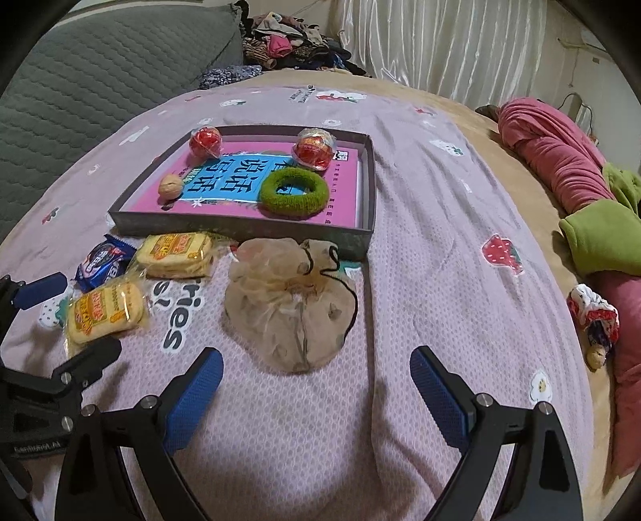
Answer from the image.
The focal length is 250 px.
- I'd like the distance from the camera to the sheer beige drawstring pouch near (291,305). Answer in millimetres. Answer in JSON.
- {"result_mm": 146}
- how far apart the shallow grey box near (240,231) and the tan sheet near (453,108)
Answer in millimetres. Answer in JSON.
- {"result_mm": 1185}
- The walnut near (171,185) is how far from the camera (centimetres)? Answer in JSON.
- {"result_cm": 24.1}
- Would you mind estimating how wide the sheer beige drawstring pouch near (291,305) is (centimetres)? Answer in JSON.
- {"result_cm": 8.9}
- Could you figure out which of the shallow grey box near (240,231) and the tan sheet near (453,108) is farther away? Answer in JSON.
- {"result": "tan sheet"}
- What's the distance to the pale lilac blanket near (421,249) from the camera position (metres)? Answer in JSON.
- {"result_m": 0.221}
